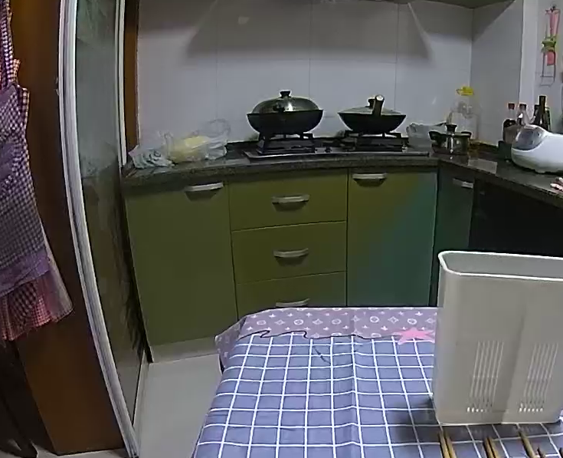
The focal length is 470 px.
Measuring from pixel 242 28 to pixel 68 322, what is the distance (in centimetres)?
157.1

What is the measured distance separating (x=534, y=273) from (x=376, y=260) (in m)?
1.606

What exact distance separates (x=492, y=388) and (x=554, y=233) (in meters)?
1.040

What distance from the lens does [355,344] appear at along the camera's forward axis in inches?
22.50

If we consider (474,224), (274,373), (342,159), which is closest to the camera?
(274,373)

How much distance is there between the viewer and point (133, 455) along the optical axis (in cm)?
135.4

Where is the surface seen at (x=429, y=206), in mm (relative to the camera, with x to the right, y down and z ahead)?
(624, -107, 1956)

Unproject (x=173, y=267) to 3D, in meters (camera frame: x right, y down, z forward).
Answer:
(-0.431, 0.137, 1.848)

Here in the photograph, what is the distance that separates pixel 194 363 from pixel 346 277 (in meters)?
0.745

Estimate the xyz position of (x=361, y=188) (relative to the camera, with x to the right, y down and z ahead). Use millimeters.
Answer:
(318, -168, 1891)

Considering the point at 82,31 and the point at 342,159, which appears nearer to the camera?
the point at 82,31

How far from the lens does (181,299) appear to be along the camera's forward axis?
189.4cm

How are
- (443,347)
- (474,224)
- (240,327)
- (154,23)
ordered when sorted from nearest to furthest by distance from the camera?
1. (443,347)
2. (240,327)
3. (474,224)
4. (154,23)

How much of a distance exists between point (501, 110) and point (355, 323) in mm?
1942

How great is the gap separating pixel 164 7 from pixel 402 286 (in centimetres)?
176.8

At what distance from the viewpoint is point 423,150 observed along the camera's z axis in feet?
6.916

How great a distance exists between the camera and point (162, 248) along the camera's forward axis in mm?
1824

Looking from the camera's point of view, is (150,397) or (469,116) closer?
(150,397)

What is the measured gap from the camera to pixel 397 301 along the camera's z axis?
207.2cm

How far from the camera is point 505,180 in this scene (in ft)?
4.715

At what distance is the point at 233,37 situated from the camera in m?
2.173

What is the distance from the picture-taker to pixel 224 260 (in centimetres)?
187.7

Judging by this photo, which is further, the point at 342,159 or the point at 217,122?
the point at 217,122
